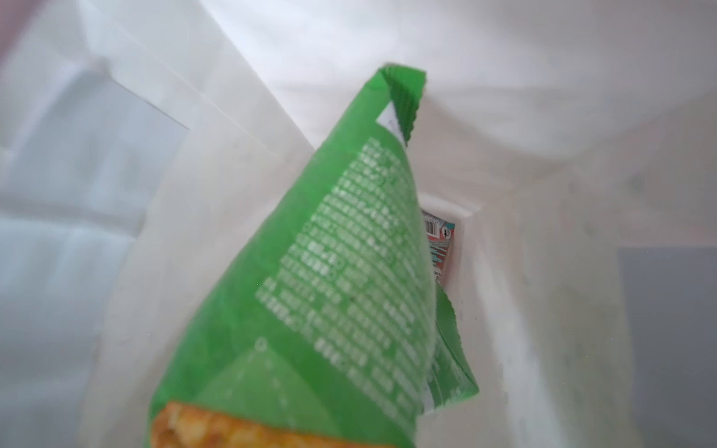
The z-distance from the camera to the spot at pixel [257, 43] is 7.4 cm.
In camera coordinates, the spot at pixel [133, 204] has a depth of 7.1 cm.
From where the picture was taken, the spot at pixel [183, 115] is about 7.2 cm away.
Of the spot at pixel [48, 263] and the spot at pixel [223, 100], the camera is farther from the spot at pixel [223, 100].
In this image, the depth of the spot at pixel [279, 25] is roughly 6.8 cm.
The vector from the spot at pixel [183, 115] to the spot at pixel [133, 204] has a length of 2.5 cm.
